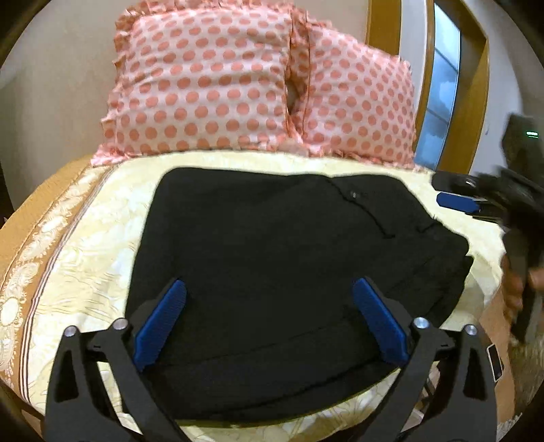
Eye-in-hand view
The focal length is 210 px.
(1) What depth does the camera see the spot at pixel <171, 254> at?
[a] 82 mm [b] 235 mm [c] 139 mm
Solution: [c]
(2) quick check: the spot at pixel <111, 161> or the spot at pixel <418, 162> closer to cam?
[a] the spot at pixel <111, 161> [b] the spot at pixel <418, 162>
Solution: [a]
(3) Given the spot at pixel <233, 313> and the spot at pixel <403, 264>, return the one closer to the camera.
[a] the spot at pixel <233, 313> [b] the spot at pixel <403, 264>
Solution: [a]
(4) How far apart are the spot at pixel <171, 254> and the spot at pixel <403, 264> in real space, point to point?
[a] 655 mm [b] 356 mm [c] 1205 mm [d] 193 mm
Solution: [d]
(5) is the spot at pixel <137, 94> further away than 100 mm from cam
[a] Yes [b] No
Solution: [a]
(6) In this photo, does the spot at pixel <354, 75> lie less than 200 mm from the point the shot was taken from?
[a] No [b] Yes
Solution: [a]
